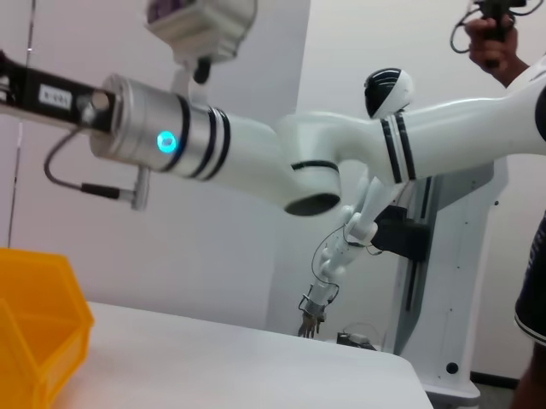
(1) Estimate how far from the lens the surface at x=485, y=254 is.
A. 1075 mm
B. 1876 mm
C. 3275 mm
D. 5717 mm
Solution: B. 1876 mm
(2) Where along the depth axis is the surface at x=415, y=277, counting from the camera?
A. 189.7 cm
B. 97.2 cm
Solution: A. 189.7 cm
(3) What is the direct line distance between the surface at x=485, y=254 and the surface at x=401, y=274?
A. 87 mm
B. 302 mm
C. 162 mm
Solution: B. 302 mm
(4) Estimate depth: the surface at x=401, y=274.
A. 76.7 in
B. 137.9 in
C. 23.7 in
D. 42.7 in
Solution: A. 76.7 in
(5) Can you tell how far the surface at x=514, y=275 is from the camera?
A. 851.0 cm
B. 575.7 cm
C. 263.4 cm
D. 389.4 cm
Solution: C. 263.4 cm
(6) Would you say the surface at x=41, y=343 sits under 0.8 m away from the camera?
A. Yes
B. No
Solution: A. Yes
